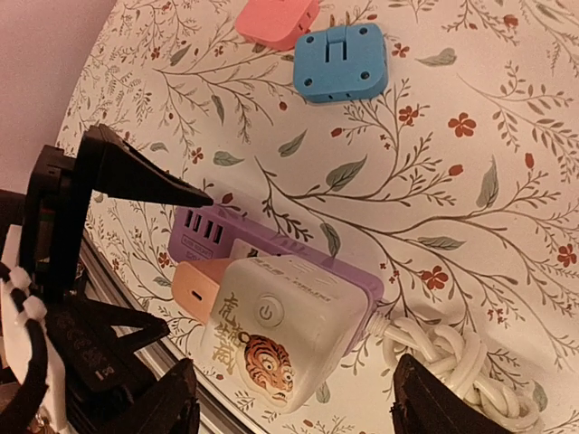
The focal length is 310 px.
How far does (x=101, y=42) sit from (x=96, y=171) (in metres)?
0.46

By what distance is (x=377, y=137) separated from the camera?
19.1cm

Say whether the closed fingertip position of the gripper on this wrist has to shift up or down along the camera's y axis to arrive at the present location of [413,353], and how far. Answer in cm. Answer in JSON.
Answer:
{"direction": "down", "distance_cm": 3.5}

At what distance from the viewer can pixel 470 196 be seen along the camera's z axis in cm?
16.4

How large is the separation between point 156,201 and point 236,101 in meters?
0.14

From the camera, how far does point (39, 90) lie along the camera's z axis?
0.40m

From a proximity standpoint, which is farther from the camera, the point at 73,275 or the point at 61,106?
the point at 61,106

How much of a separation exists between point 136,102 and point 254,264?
0.29 m

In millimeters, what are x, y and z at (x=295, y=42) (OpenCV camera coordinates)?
(4, -136, 219)

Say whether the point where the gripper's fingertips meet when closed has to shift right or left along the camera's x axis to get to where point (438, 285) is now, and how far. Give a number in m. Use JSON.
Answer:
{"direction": "right", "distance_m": 0.088}

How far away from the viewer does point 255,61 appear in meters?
0.24

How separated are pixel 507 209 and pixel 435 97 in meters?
0.08

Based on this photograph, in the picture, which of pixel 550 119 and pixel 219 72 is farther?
pixel 219 72

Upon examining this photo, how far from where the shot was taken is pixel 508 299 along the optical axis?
149mm

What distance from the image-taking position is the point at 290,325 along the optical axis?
11.4 cm

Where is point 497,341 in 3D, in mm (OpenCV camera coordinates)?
(127, 78, 150)

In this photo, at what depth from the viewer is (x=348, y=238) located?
19.8cm

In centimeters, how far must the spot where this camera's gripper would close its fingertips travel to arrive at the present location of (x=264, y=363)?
2.9

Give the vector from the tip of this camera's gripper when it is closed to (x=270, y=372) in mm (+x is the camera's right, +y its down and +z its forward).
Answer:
(-9, 13, 23)

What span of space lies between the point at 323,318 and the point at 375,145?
0.13m

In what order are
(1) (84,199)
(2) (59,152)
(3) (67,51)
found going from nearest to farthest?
(1) (84,199) < (2) (59,152) < (3) (67,51)

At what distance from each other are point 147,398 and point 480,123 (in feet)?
0.69

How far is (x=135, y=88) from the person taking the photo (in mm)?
321

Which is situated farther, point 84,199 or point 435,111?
point 435,111

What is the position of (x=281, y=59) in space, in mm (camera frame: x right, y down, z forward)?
(-7, -126, 227)

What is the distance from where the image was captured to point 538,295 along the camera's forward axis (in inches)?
5.50

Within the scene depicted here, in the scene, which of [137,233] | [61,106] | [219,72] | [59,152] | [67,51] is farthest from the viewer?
[61,106]
